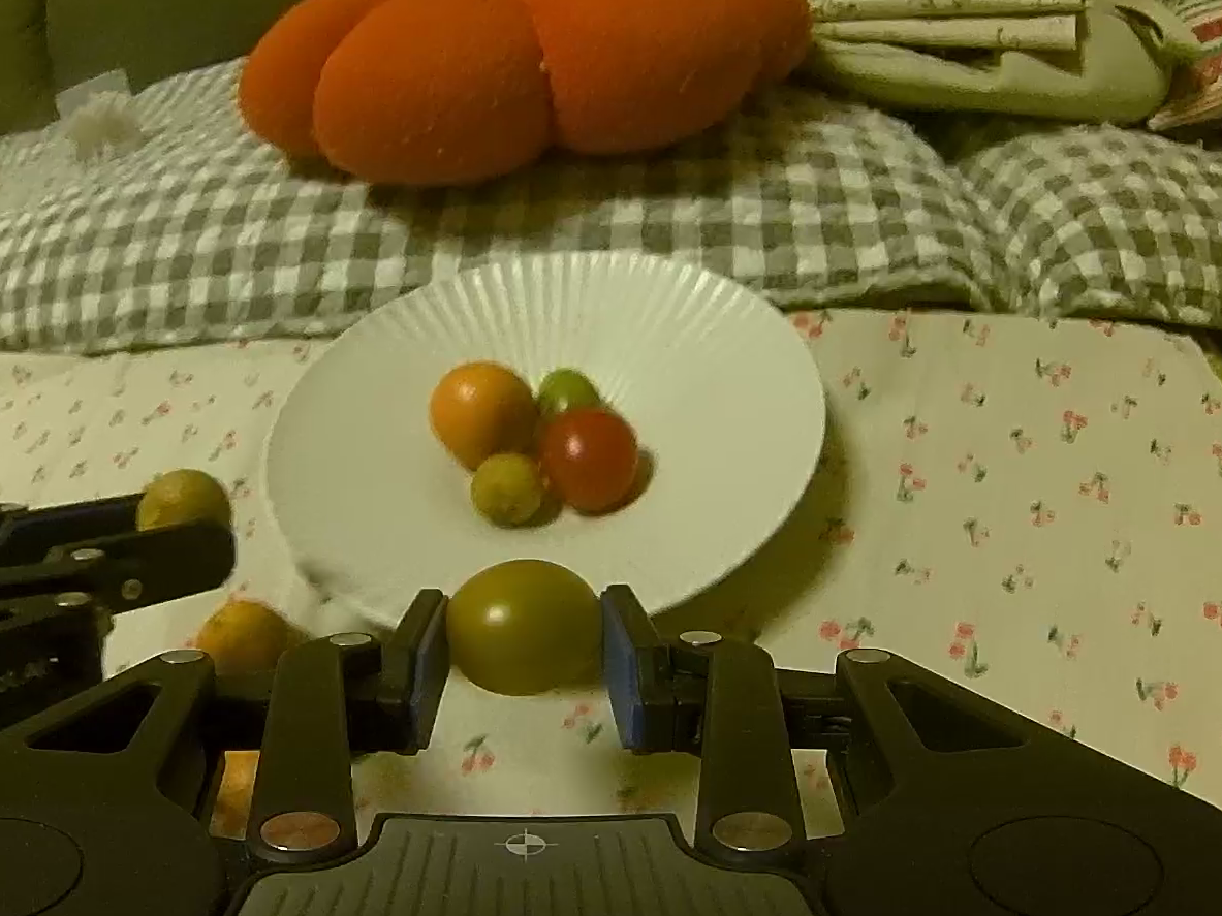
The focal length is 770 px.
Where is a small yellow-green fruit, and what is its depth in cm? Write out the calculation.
Position in the image: (508, 490)
Endpoints: (470, 496), (546, 485)
Apparent size = sqrt((546 - 470)^2 + (496 - 485)^2) = 77 px
Physical size ≈ 2.8 cm
Distance from the camera = focal length * physical size / apparent size = 770 * 2.8 / 77 = 28.0 cm
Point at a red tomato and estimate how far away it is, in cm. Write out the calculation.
Position in the image: (589, 459)
Endpoints: (574, 409), (609, 512)
Apparent size = sqrt((609 - 574)^2 + (512 - 409)^2) = 109 px
Physical size ≈ 3.9 cm
Distance from the camera = focal length * physical size / apparent size = 770 * 3.9 / 109 = 27.6 cm
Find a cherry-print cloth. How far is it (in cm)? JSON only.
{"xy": [1043, 493], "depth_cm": 25.2}
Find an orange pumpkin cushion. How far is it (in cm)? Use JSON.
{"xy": [527, 49], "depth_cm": 34.2}
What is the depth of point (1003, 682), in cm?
20.2
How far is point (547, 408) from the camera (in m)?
0.304
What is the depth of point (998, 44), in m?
0.387
